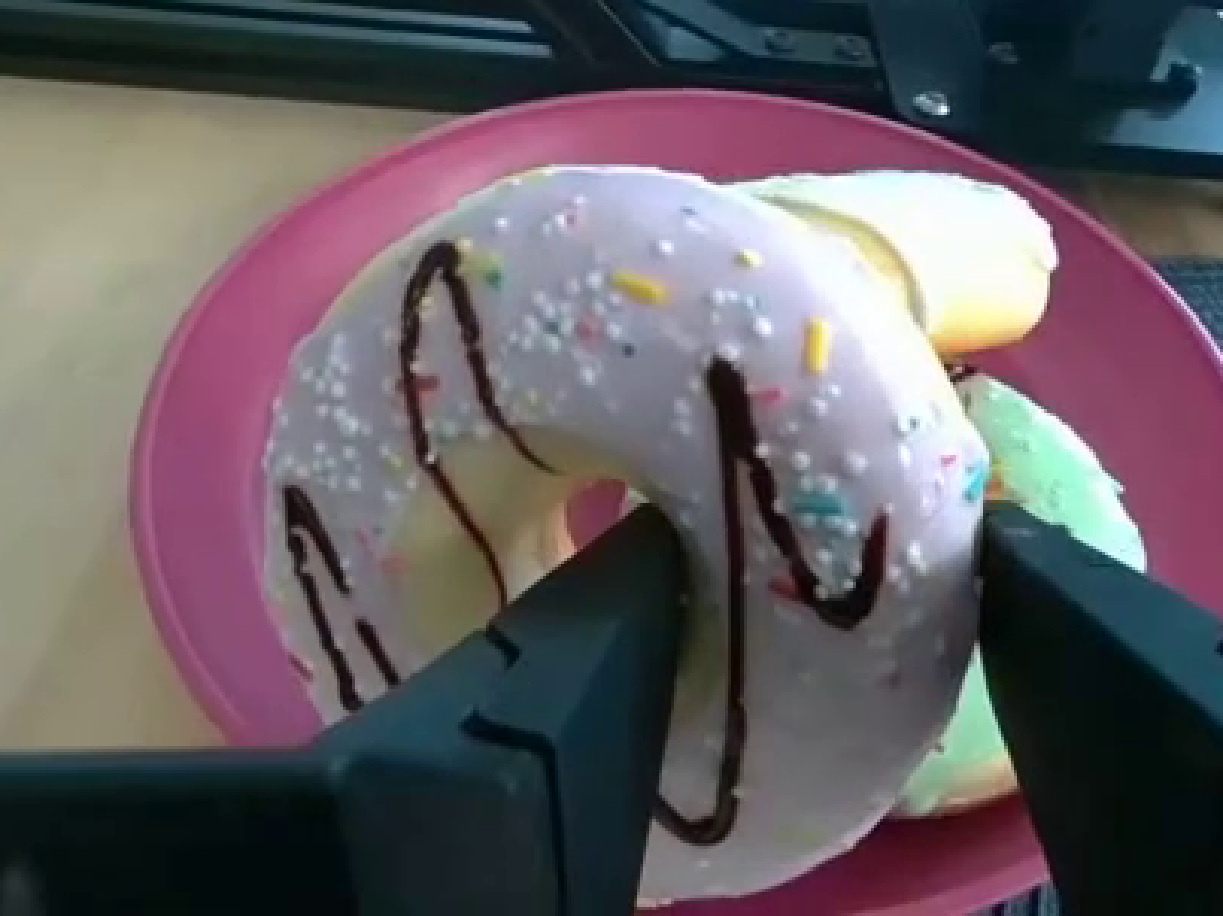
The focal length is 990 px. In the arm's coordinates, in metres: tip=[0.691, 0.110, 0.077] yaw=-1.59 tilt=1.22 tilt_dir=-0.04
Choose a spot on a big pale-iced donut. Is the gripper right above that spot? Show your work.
Big pale-iced donut: pixel (614, 329)
Where the gripper would land: (836, 541)
Error right in the picture ≈ -0.025 m
Error up in the picture ≈ 0.003 m
Picture right, in the arm's axes = (cos(yaw), sin(yaw)) = (cos(-1.59), sin(-1.59)) = (-0.019, -1.000)
Picture up, in the arm's axes = (-sin(yaw), cos(yaw)) = (1.000, -0.019)
Move = error right × picture right + error up × picture up = -0.025 × (-0.019, -1.000) + 0.003 × (1.000, -0.019) = (0.003, 0.025) m
Target = tip + move = (0.691, 0.110) + (0.003, 0.025) = (0.694, 0.135) m
Distance to move = √(0.003² + 0.025²) = 0.025 m
Lined up (within 0.02 m)? 0.025 ≥ 0.02, so no
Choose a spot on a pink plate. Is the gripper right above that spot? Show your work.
Pink plate: pixel (1121, 365)
Where the gripper would land: (836, 541)
Error right in the picture ≈ 0.073 m
Error up in the picture ≈ 0.090 m
Picture right, in the arm's axes = (cos(yaw), sin(yaw)) = (cos(-1.59), sin(-1.59)) = (-0.019, -1.000)
Picture up, in the arm's axes = (-sin(yaw), cos(yaw)) = (1.000, -0.019)
Move = error right × picture right + error up × picture up = 0.073 × (-0.019, -1.000) + 0.090 × (1.000, -0.019) = (0.089, -0.075) m
Target = tip + move = (0.691, 0.110) + (0.089, -0.075) = (0.780, 0.035) m
Distance to move = √(0.089² + (-0.075)²) = 0.116 m
Lined up (within 0.02 m)? 0.116 ≥ 0.02, so no
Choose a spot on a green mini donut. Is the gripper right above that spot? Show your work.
Green mini donut: pixel (1051, 477)
Where the gripper would land: (836, 541)
Error right in the picture ≈ 0.042 m
Error up in the picture ≈ 0.042 m
Picture right, in the arm's axes = (cos(yaw), sin(yaw)) = (cos(-1.59), sin(-1.59)) = (-0.019, -1.000)
Picture up, in the arm's axes = (-sin(yaw), cos(yaw)) = (1.000, -0.019)
Move = error right × picture right + error up × picture up = 0.042 × (-0.019, -1.000) + 0.042 × (1.000, -0.019) = (0.041, -0.043) m
Target = tip + move = (0.691, 0.110) + (0.041, -0.043) = (0.732, 0.067) m
Distance to move = √(0.041² + (-0.043)²) = 0.059 m
Lined up (within 0.02 m)? 0.059 ≥ 0.02, so no
